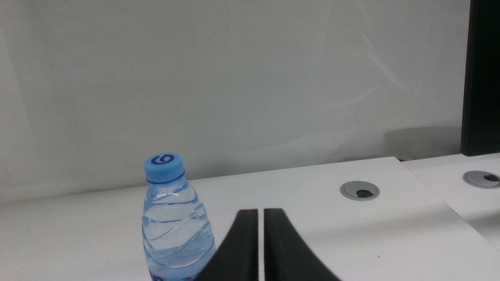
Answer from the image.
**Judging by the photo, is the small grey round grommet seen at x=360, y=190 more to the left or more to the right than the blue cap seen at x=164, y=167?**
right

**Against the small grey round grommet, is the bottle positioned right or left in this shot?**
left

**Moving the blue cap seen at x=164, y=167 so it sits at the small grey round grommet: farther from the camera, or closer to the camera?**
farther

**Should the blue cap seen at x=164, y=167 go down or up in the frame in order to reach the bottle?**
down

